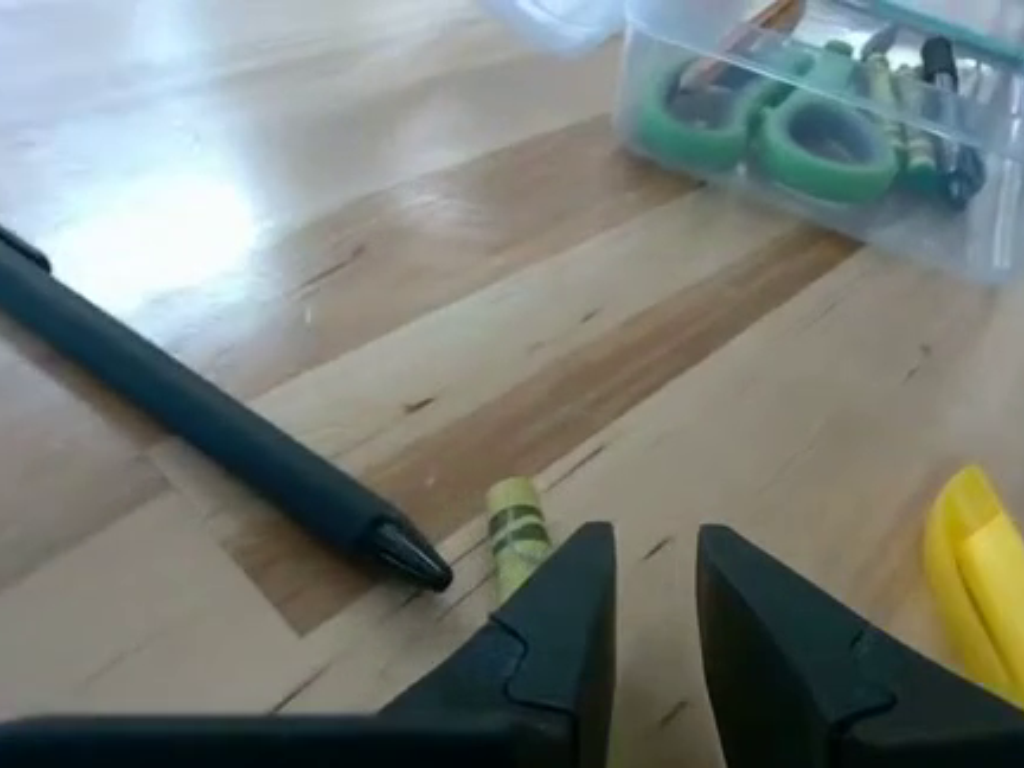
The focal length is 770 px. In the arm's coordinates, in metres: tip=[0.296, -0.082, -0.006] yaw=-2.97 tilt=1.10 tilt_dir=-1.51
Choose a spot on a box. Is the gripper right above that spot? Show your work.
Box: pixel (866, 133)
Where the gripper would land: (651, 589)
Error right in the picture ≈ 0.057 m
Error up in the picture ≈ 0.125 m
Picture right, in the arm's axes = (cos(yaw), sin(yaw)) = (cos(-2.97), sin(-2.97)) = (-0.985, -0.171)
Picture up, in the arm's axes = (-sin(yaw), cos(yaw)) = (0.171, -0.985)
Move = error right × picture right + error up × picture up = 0.057 × (-0.985, -0.171) + 0.125 × (0.171, -0.985) = (-0.035, -0.133) m
Target = tip + move = (0.296, -0.082) + (-0.035, -0.133) = (0.261, -0.215) m
Distance to move = √((-0.035)² + (-0.133)²) = 0.138 m
Lined up (within 0.02 m)? 0.138 ≥ 0.02, so no
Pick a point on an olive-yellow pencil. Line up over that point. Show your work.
Olive-yellow pencil: pixel (520, 525)
Where the gripper would land: (651, 589)
Error right in the picture ≈ -0.020 m
Error up in the picture ≈ 0.009 m
Picture right, in the arm's axes = (cos(yaw), sin(yaw)) = (cos(-2.97), sin(-2.97)) = (-0.985, -0.171)
Picture up, in the arm's axes = (-sin(yaw), cos(yaw)) = (0.171, -0.985)
Move = error right × picture right + error up × picture up = -0.020 × (-0.985, -0.171) + 0.009 × (0.171, -0.985) = (0.021, -0.005) m
Target = tip + move = (0.296, -0.082) + (0.021, -0.005) = (0.317, -0.087) m
Distance to move = √(0.021² + (-0.005)²) = 0.022 m
Lined up already (within 0.02 m)? 0.022 ≥ 0.02, so no
